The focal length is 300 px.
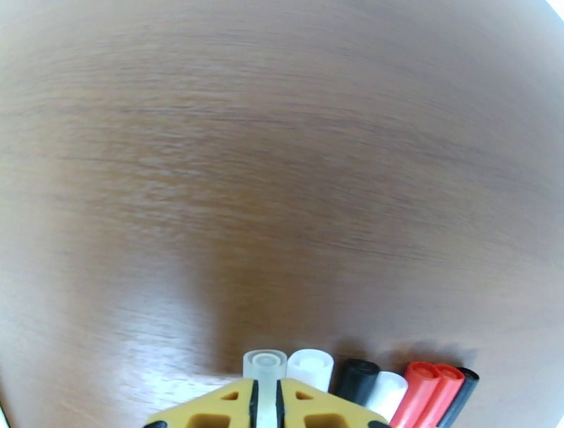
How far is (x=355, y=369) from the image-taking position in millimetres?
100

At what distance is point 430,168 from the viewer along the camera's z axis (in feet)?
0.342

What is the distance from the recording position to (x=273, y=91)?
0.095 metres

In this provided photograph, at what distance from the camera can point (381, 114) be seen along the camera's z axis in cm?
10.0

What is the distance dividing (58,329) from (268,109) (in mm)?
124

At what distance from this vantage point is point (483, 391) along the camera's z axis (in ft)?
0.413

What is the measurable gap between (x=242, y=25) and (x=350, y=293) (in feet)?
0.360

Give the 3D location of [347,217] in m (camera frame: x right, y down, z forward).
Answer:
(0.025, -0.006, 0.103)

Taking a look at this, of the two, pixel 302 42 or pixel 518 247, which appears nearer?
pixel 302 42

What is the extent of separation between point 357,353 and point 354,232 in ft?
0.161

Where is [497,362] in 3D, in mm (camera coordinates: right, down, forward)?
(132, 76, 124)

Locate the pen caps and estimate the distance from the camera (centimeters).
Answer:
[356, 380], 9.8 centimeters

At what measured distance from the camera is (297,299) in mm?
104

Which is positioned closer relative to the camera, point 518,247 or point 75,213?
point 75,213

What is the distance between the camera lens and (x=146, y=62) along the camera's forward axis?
89 millimetres

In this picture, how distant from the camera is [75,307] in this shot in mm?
96

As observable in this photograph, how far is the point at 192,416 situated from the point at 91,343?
0.211ft
